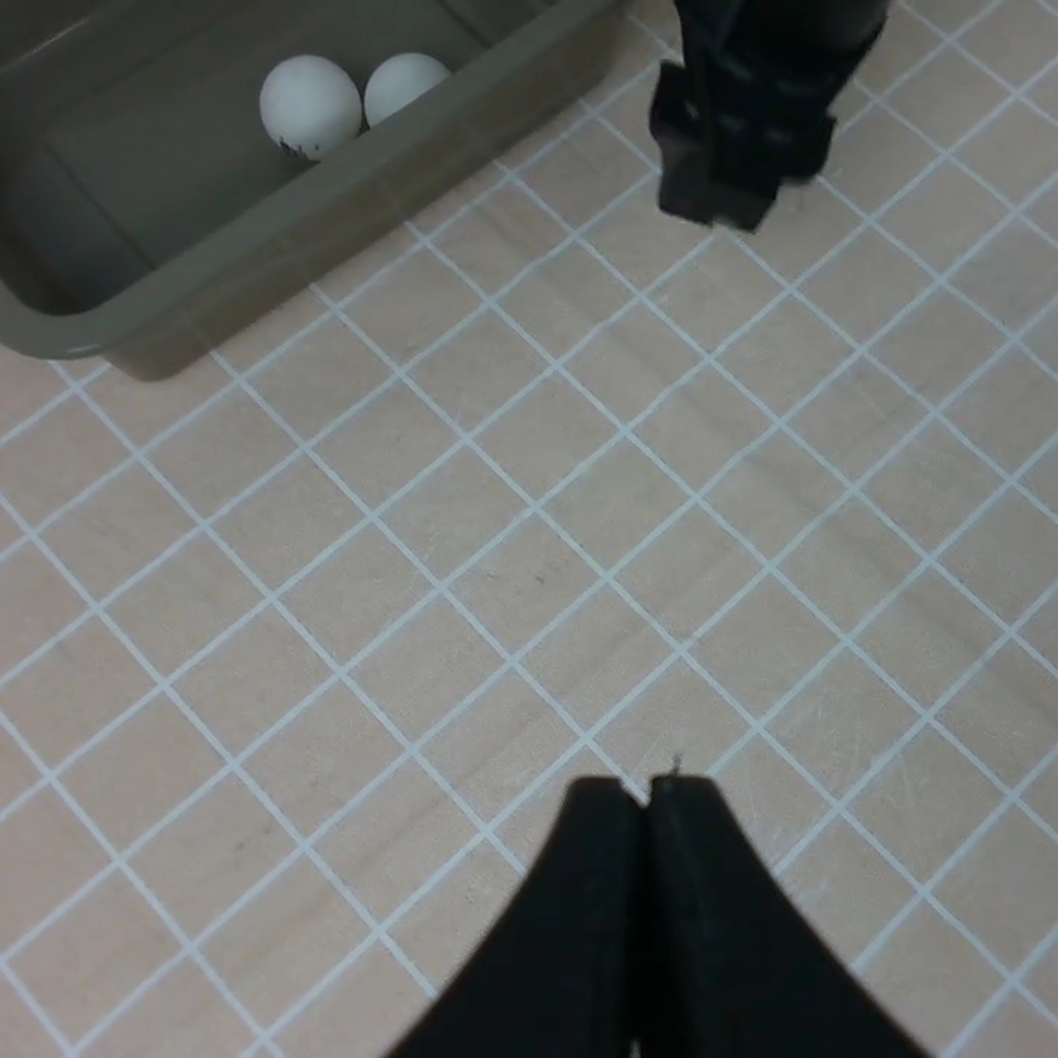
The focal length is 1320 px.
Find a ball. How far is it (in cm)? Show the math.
Position in the image: (309, 93)
Opposite edges: (268, 130), (350, 79)
Apparent span = sqrt((350 - 268)**2 + (130 - 79)**2) = 97 px
Actual span ~ 3.8 cm
Distance = focal length * actual span / apparent span = 1320 * 3.8 / 97 = 51.7 cm
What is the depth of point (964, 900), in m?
0.457
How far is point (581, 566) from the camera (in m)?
0.495
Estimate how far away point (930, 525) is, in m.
0.507
